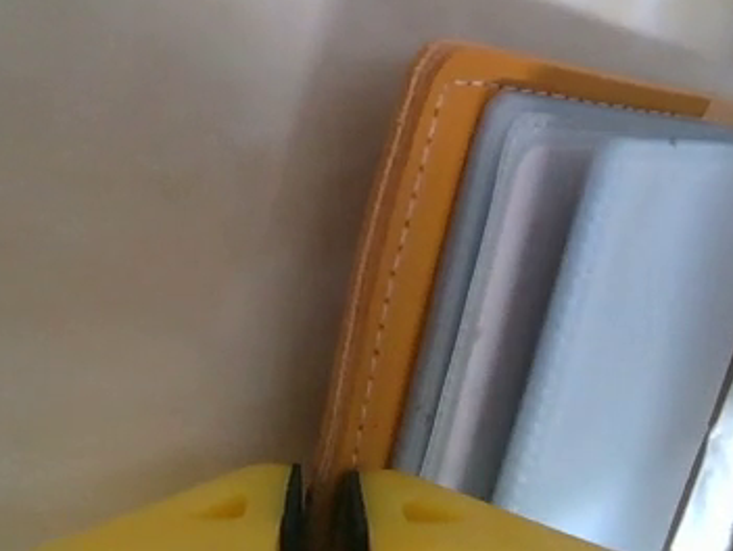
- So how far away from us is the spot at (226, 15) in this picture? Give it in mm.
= 78
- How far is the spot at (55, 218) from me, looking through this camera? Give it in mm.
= 76
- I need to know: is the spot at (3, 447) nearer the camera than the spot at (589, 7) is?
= Yes
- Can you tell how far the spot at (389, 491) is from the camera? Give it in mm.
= 85
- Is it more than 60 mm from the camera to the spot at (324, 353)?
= Yes
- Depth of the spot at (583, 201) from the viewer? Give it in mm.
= 89
